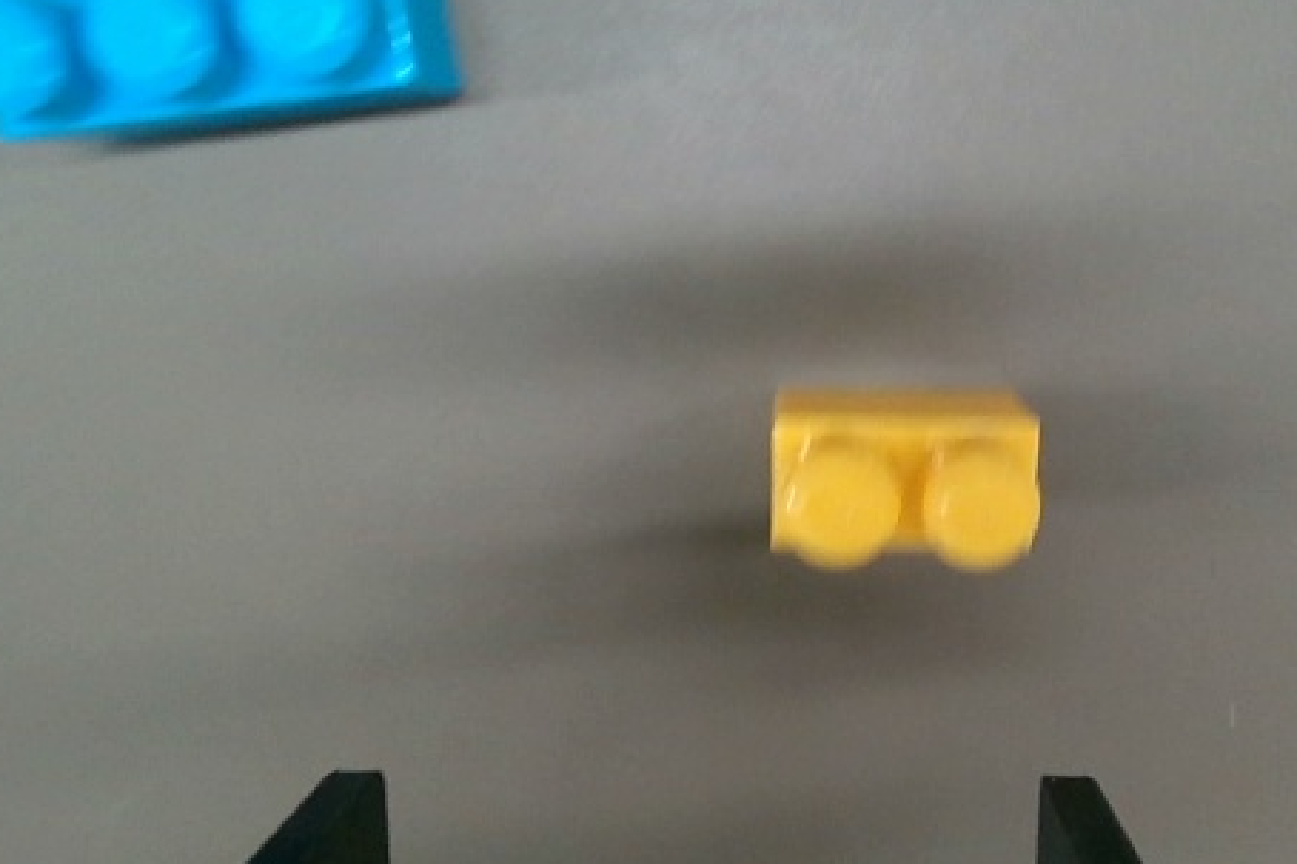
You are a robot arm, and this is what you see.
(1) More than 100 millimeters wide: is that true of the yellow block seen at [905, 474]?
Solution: No
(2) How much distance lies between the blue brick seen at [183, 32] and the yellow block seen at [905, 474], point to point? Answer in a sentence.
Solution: The 3D distance between the blue brick seen at [183, 32] and the yellow block seen at [905, 474] comes to 179 millimeters.
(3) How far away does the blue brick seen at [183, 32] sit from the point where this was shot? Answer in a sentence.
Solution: The distance from the camera to the blue brick seen at [183, 32] is 224 millimeters.
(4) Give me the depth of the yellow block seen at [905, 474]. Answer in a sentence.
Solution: From where the picture was taken, the yellow block seen at [905, 474] is about 255 millimeters away.
